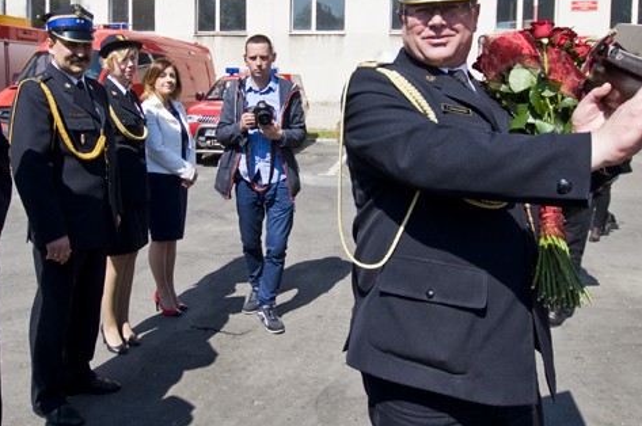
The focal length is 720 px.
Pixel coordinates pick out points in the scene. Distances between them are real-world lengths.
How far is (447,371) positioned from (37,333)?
9.31ft

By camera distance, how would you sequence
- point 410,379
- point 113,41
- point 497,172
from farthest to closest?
point 113,41 → point 410,379 → point 497,172

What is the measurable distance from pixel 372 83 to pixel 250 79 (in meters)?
4.04

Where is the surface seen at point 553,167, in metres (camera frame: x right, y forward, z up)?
(0.55, 1.66, 0.11)

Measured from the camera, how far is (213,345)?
527 cm

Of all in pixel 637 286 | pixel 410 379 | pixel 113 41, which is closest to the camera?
pixel 410 379

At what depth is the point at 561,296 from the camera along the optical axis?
208 cm

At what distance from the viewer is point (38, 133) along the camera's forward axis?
4010 millimetres

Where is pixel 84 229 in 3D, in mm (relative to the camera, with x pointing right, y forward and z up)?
(-1303, 4216, -93)

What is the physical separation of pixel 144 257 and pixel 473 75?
19.8ft

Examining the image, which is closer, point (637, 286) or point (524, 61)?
point (524, 61)

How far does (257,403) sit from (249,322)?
1484 millimetres

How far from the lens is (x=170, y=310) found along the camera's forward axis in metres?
5.89

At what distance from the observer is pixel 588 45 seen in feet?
7.68

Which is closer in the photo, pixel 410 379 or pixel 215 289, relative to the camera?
pixel 410 379

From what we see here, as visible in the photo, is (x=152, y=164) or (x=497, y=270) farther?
(x=152, y=164)

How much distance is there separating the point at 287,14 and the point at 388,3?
3.15 metres

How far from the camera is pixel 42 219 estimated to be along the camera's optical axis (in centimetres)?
394

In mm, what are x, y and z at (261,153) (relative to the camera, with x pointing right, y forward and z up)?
(-462, 5813, 468)

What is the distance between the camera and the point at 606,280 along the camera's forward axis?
659 centimetres

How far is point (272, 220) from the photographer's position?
5.83m

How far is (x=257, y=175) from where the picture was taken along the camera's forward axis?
578 cm

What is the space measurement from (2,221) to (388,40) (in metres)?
18.1
